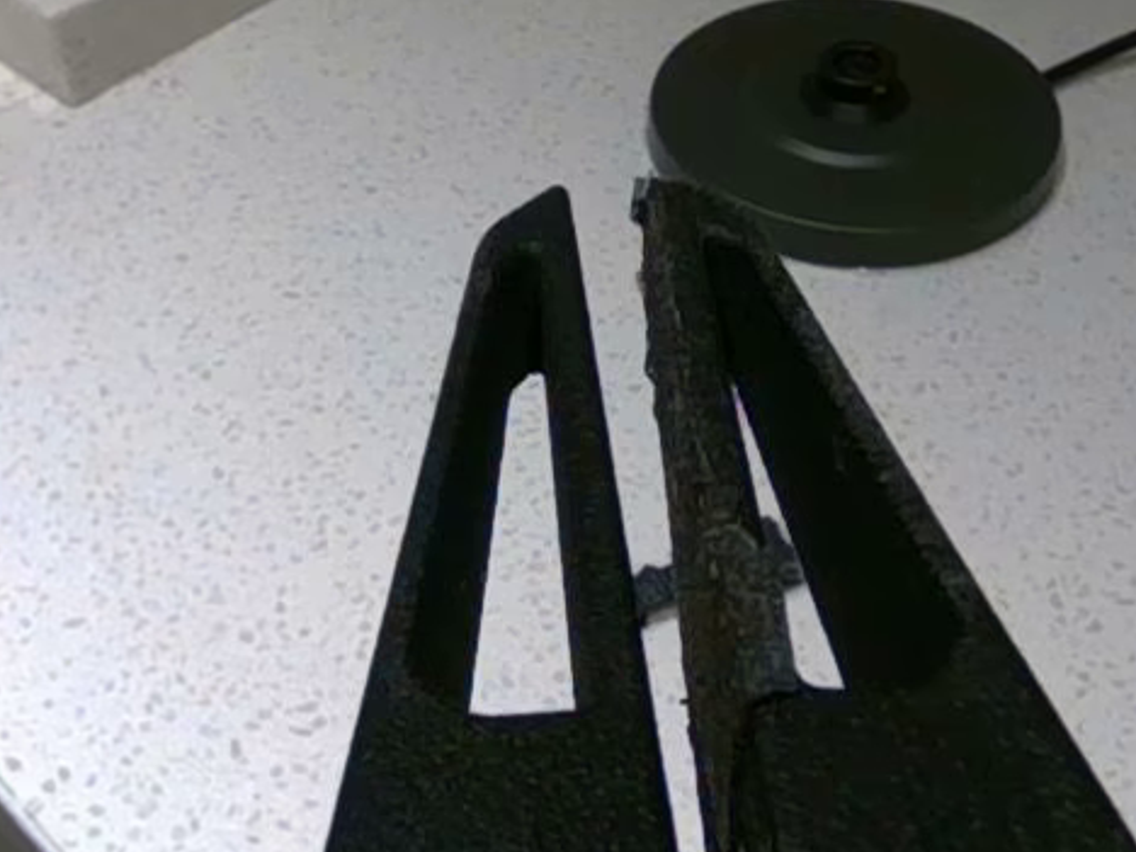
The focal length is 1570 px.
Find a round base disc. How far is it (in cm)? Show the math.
Location: (853, 125)
Edge pixels: (646, 132), (1064, 132)
Span in the image = 1064 - 646 = 418 px
Physical span ≈ 14.0 cm
Distance from the camera = focal length · physical span / span in the image = 1570 · 14.0 / 418 = 52.6 cm
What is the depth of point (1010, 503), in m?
0.43
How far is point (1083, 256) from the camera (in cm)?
50.0
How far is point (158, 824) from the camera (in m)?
0.37
